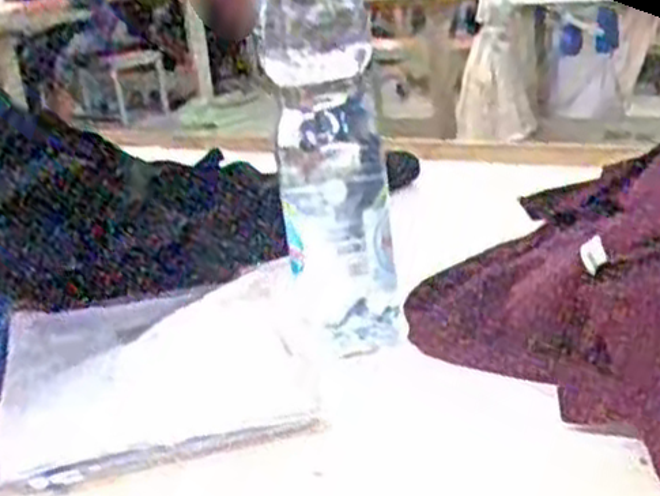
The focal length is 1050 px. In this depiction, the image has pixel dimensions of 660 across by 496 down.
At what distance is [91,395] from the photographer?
769mm

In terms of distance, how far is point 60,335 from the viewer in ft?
2.831

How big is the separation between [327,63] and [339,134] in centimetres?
5.5

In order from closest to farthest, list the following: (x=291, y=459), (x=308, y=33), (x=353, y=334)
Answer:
(x=291, y=459) < (x=308, y=33) < (x=353, y=334)

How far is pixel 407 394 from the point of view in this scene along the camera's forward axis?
74.3cm

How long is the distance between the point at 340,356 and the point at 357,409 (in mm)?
93

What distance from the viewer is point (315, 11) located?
0.767m

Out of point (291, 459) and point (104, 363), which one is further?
point (104, 363)

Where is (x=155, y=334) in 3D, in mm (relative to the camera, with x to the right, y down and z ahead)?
(-140, 70, 855)

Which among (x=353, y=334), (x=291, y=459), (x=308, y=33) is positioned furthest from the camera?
(x=353, y=334)

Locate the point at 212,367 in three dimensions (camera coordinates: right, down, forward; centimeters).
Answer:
(-8.8, 9.0, 79.3)

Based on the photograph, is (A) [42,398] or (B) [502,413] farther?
(A) [42,398]

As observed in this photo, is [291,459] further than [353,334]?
No

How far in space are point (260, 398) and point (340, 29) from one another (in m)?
0.275

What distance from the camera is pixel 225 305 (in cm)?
90.7

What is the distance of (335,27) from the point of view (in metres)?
0.779

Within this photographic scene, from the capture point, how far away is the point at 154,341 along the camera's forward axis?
847mm

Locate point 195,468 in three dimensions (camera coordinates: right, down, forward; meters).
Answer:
(-0.086, 0.140, 0.669)

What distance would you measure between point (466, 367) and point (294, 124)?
0.725 ft

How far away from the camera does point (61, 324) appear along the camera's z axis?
34.83 inches

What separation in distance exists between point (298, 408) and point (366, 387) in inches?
2.28

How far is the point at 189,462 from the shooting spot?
0.672 m

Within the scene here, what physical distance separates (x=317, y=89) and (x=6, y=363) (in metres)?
0.328
